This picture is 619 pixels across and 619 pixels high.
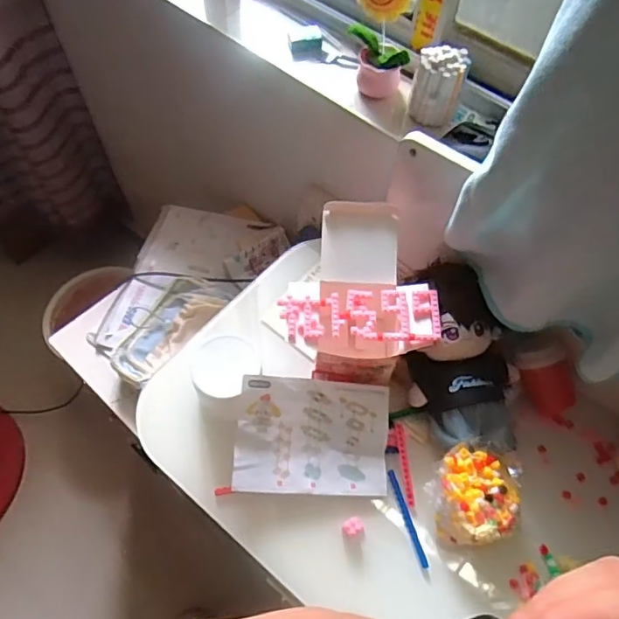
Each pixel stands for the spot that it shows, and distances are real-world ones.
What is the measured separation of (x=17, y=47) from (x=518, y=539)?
1.233 metres

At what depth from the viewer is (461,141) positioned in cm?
59.1

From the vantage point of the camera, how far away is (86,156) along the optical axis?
131.7cm

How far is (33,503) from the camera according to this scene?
48.85 inches

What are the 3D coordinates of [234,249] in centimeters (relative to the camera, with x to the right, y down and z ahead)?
(-13.5, -10.8, 93.9)

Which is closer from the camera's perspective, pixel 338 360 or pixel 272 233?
pixel 338 360

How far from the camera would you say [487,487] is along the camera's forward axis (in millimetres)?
529

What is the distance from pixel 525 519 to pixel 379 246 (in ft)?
1.114

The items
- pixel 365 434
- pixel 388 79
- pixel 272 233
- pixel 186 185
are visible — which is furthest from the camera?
pixel 186 185

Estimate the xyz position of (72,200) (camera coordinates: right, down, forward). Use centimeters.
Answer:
(-62.5, -28.7, 137.1)

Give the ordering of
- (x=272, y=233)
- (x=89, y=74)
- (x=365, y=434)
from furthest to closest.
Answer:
(x=89, y=74) → (x=272, y=233) → (x=365, y=434)

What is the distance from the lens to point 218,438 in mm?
569

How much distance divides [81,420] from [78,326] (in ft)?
1.882

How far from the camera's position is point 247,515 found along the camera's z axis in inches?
21.75

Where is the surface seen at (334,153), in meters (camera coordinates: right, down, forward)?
(0.043, -0.270, 0.900)

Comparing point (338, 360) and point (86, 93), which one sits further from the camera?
point (86, 93)

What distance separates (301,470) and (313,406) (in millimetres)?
70

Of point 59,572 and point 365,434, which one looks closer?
point 365,434

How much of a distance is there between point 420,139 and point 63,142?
102.3cm

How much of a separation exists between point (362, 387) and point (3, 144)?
1.091 metres

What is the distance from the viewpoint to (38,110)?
1170 mm

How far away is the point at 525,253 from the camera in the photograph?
1.676 ft

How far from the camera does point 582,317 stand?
0.510 metres
